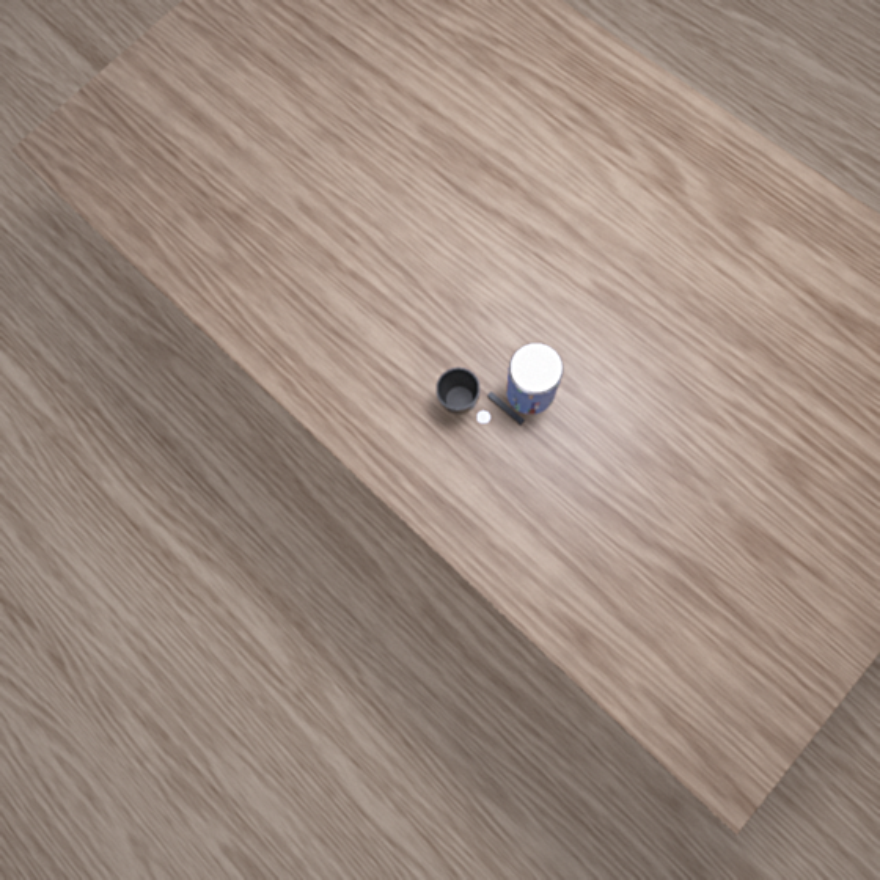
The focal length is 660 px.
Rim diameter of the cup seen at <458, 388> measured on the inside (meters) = 0.059 m
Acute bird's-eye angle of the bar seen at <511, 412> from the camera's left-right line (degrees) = 43°
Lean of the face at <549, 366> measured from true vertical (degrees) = 90°
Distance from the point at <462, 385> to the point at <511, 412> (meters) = 0.086 m
